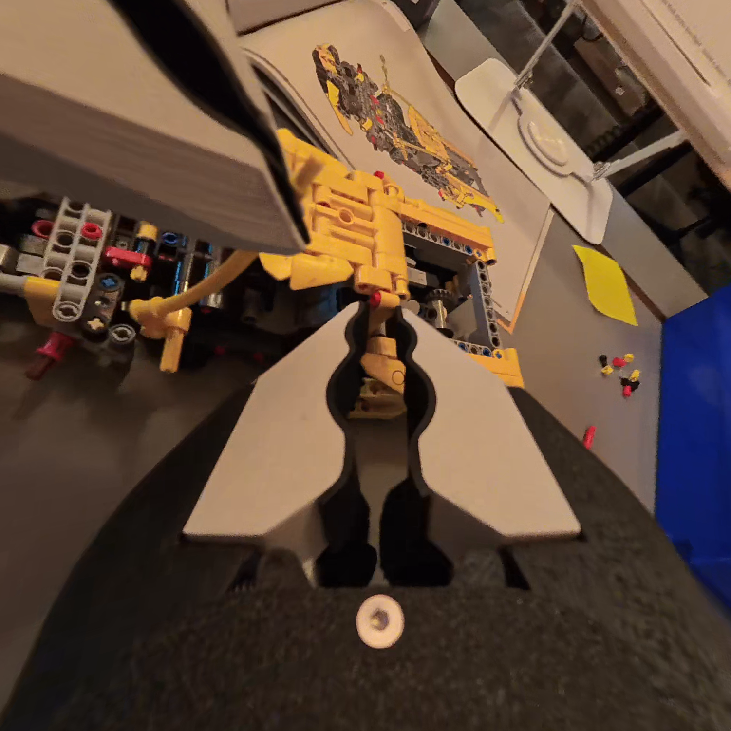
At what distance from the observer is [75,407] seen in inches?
5.73

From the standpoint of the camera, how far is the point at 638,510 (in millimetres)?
65

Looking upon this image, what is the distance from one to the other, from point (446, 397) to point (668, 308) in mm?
493

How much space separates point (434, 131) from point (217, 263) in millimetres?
264

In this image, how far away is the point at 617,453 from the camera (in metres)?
0.291

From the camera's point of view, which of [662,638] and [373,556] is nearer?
[662,638]

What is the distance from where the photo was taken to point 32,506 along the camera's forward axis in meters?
0.132

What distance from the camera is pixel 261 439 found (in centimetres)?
8.3

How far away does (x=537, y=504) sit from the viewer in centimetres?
6.7

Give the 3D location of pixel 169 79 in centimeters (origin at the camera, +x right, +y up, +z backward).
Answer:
(-2.7, 4.0, -5.5)

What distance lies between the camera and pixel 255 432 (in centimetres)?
8.5

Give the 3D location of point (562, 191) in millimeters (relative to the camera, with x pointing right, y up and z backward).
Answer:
(213, 188, -407)

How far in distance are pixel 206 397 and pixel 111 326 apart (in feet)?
0.148

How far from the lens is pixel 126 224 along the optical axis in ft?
0.488

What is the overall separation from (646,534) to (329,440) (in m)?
0.057

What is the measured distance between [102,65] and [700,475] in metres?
0.371

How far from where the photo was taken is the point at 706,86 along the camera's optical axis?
26.4 centimetres

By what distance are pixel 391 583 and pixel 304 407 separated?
0.391ft

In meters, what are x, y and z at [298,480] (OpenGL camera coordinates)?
(-0.012, -0.021, -0.074)

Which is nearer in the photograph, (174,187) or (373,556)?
(174,187)
